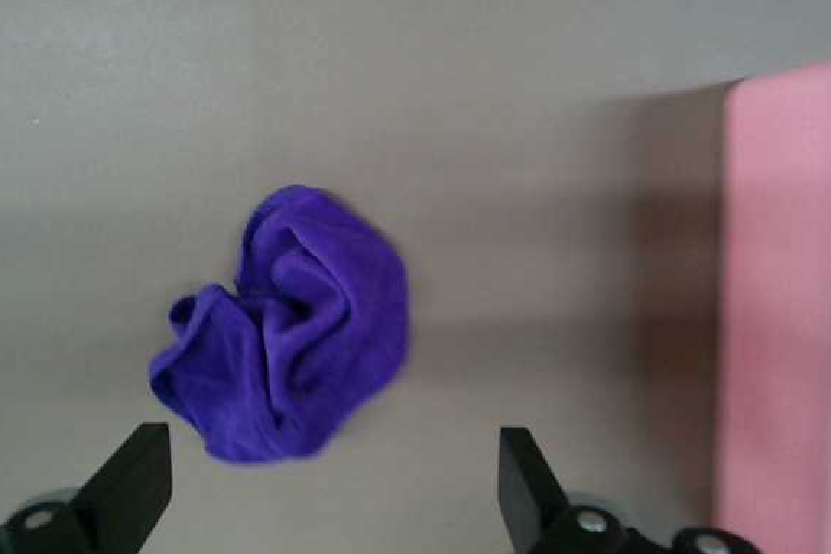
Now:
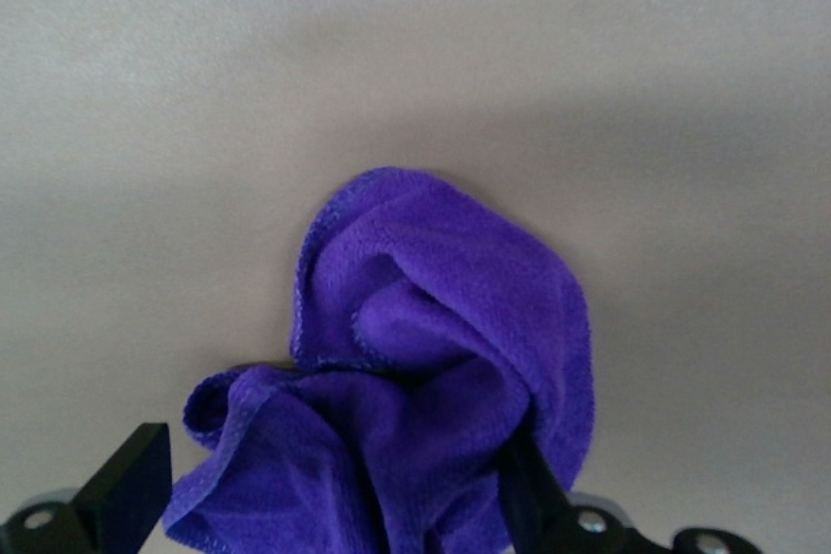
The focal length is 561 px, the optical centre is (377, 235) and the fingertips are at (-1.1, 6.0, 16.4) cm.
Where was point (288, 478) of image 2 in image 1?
[224, 353]
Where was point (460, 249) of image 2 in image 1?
[325, 228]
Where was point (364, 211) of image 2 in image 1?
[282, 205]
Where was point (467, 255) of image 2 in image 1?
[329, 231]
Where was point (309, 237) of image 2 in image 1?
[252, 219]
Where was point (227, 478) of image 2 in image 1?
[188, 351]
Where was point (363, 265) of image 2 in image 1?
[278, 235]
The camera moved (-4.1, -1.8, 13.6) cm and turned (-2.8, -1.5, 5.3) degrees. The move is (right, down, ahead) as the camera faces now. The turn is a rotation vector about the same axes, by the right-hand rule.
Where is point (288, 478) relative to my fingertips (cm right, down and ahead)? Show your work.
In image 1: (224, 353)
Lens distortion: small
With the camera's turn undone = (224, 353) rotated by (2.8, 1.5, -5.3) degrees = (251, 337)
Shift in y = 337 - 478 = -141 px
Pixels from centre = 337 - 235 = 102 px
Depth = (focal length × move down - pixels from centre × move ahead) / shift = (561 × (-1.8) - 102 × 13.6) / (-141) = (-1009.8 - 1387.2) / (-141) = -2397 / (-141) = 17.0 cm
Right of the camera = (x - centre x) × depth / focal length = (288 - 377) × 17.0 / 561 = -2.7 cm
Down from the camera = (y - centre y) × depth / focal length = (478 - 235) × 17.0 / 561 = 7.4 cm
From the fingertips = (right, down, depth) - fingertips = (-2.7, 7.4, 17.0) - (-1.1, 6.0, 16.4) = (-1.6, 1.4, 0.6) cm
Would closing now pinch that exact spot? maybe
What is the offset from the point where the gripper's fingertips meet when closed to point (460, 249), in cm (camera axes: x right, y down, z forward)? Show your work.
In image 1: (325, 228)
Lens distortion: small
With the camera's turn undone = (325, 228) rotated by (2.8, 1.5, -5.3) degrees = (338, 205)
Shift in x = 338 - 460 = -122 px
Pixels from centre = 338 - 377 = -39 px
Depth = (focal length × move right - pixels from centre × move ahead) / shift = (561 × (-4.1) - (-39) × 13.6) / (-122) = (-2300.1 - (-530.4)) / (-122) = -1769.7 / (-122) = 14.5 cm
Right of the camera = (x - centre x) × depth / focal length = (460 - 377) × 14.5 / 561 = 2.1 cm
Down from the camera = (y - centre y) × depth / focal length = (249 - 235) × 14.5 / 561 = 0.4 cm
From the fingertips = (right, down, depth) - fingertips = (2.1, 0.4, 14.5) - (-1.1, 6.0, 16.4) = (3.2, -5.6, -1.9) cm
Would closing now pinch that exact spot? no
